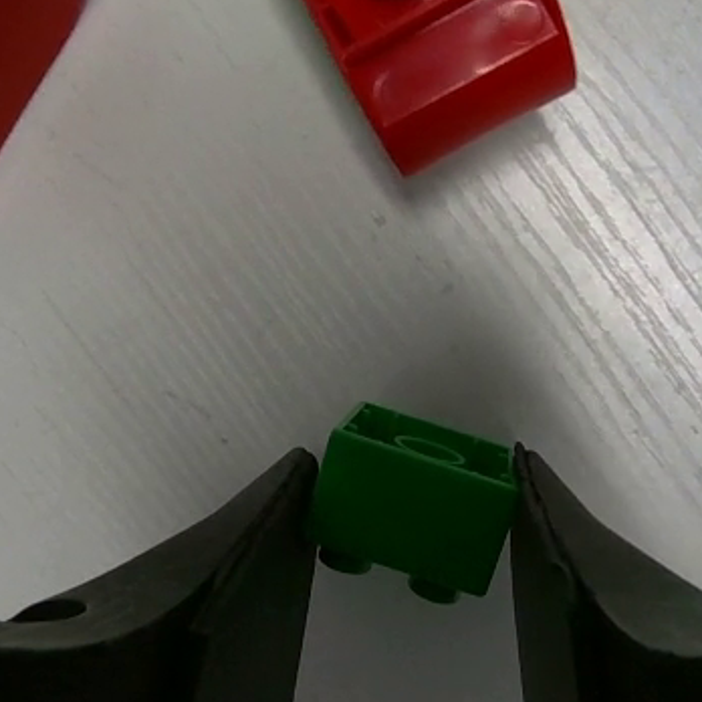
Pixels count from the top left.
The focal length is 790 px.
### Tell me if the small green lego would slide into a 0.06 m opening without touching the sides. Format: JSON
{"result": true}

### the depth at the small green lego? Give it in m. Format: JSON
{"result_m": 0.128}

